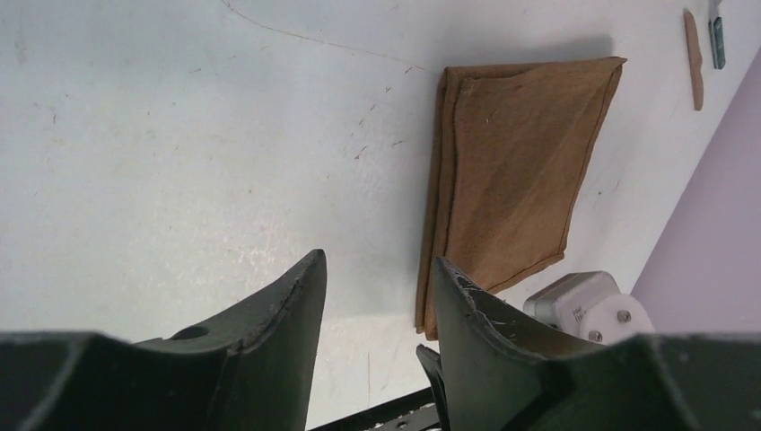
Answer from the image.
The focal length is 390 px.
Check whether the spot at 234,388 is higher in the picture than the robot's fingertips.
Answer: No.
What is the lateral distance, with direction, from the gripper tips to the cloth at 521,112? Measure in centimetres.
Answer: Right by 11.9 centimetres.
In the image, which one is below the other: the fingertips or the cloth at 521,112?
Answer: The fingertips.
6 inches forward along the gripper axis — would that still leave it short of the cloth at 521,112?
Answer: Yes.
